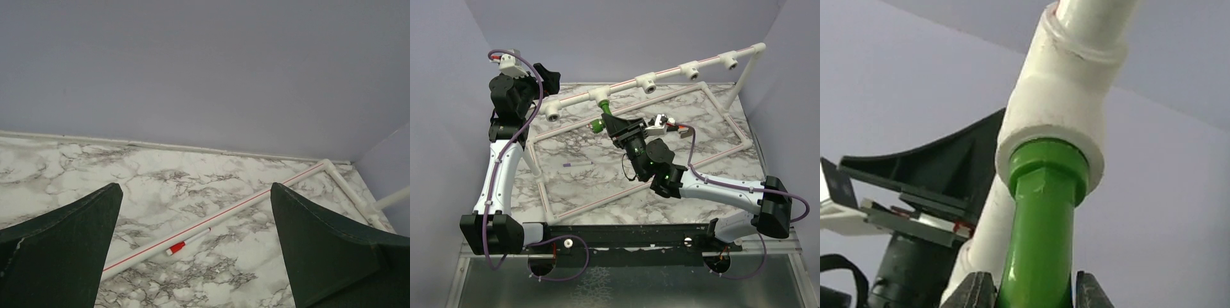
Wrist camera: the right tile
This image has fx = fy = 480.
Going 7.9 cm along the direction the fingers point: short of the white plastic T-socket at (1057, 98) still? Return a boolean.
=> false
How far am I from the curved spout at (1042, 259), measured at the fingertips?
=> 19 mm
